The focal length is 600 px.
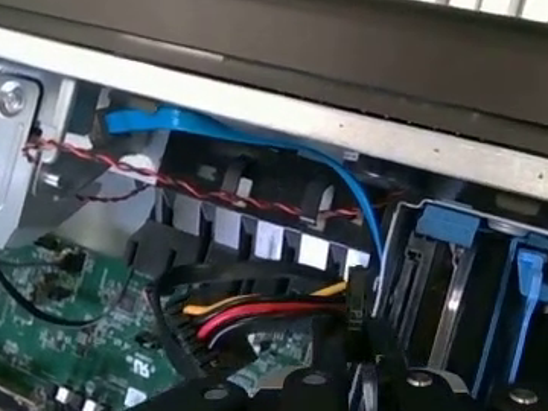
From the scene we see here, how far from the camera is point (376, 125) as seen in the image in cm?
16.9

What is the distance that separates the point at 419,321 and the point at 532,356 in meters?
0.05

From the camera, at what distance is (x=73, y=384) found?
392 millimetres

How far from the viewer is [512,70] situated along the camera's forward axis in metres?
0.15

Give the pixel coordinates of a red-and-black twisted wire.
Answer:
[203,194]

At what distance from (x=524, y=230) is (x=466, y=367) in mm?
60

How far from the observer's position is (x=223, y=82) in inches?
7.43

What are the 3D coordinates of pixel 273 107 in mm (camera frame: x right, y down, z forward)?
(0, -30, 182)

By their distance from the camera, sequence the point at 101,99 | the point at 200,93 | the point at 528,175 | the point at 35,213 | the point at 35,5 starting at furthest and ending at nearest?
the point at 35,213 → the point at 101,99 → the point at 35,5 → the point at 200,93 → the point at 528,175

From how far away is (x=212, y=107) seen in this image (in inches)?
7.46

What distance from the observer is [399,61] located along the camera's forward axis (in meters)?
0.17

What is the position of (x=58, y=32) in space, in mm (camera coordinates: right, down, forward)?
(-76, -61, 212)

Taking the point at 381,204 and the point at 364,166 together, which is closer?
the point at 364,166

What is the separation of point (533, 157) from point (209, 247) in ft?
0.53

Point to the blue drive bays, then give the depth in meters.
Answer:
(515, 288), 0.200 meters

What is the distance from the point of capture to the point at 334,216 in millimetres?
244

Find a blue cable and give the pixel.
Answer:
[321,159]

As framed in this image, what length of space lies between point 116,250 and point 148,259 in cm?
11.7

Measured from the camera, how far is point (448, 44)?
0.16 meters

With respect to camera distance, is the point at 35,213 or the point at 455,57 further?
the point at 35,213
